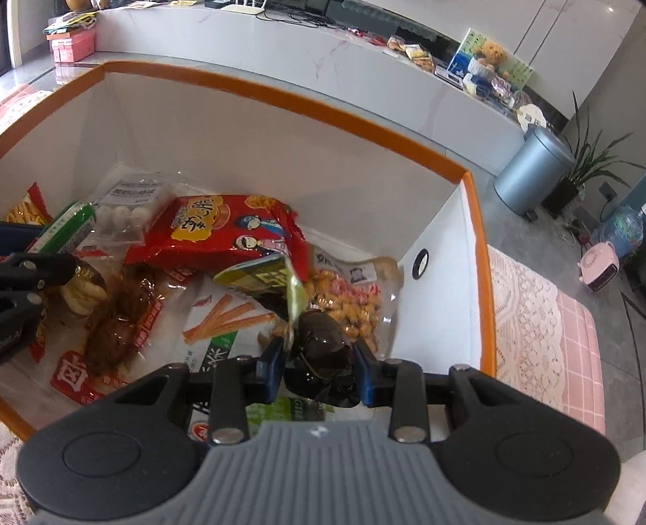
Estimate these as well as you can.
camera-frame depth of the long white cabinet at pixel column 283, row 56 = 1171 millimetres
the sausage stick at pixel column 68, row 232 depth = 125 millimetres
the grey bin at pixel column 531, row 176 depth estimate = 1089 millimetres
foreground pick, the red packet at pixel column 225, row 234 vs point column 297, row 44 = the red packet at pixel column 225, row 234
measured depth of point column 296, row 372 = 121 millimetres
